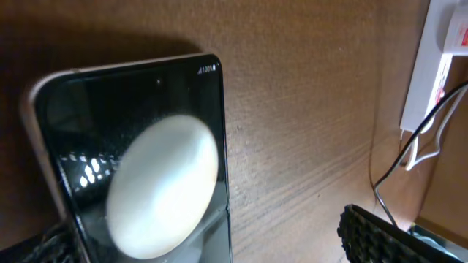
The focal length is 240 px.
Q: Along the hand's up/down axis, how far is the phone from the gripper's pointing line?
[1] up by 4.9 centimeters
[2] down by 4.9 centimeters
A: 1
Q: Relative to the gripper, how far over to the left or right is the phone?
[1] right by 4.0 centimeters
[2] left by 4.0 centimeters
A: 2
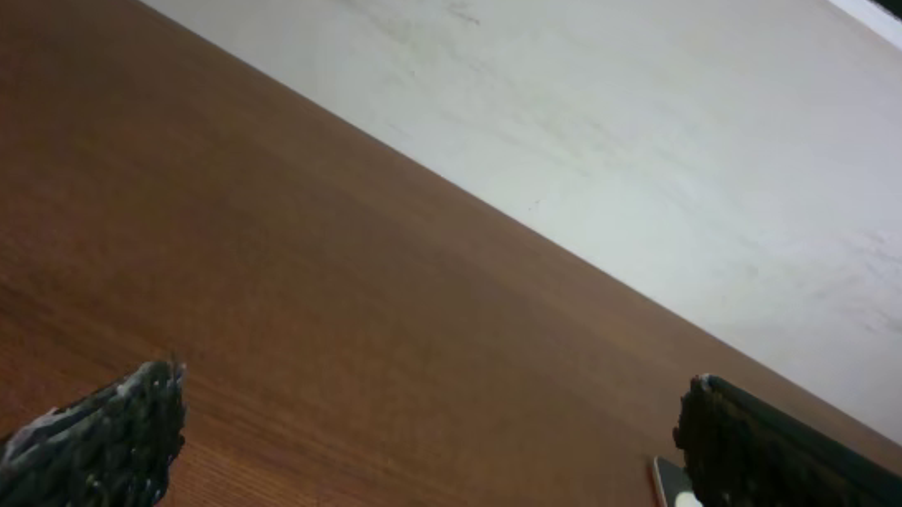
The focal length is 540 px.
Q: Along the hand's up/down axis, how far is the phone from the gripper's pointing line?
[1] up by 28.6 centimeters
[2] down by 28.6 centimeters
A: 2
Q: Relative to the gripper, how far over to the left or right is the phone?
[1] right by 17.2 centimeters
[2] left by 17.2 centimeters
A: 1
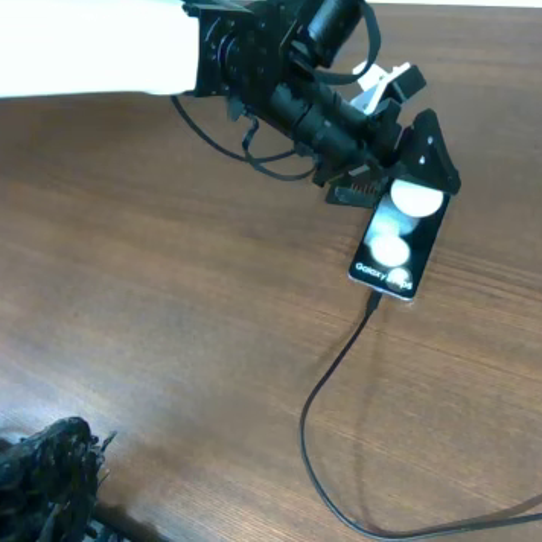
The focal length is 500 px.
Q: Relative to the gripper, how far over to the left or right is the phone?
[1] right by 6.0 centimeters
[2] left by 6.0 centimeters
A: 1
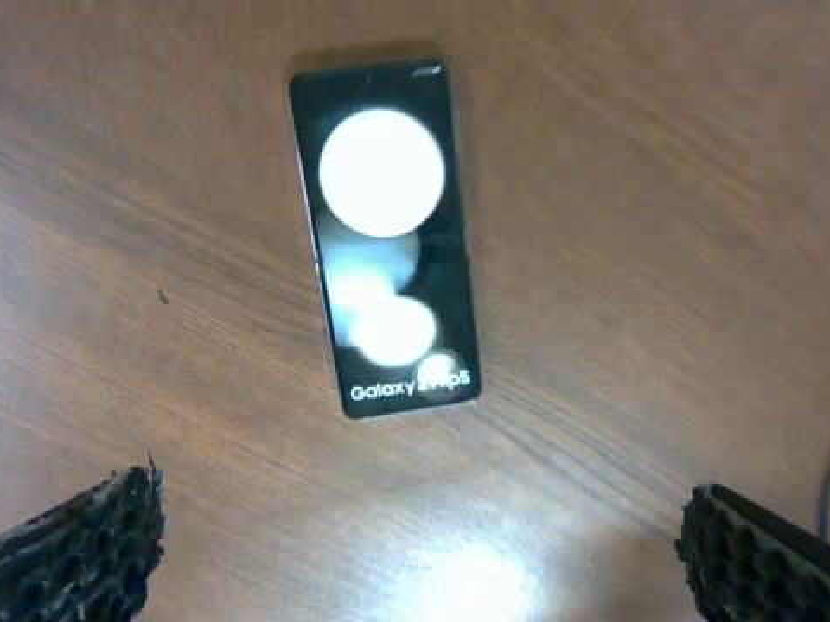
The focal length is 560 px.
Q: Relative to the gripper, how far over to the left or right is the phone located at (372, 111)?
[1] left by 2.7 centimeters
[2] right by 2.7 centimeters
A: 1
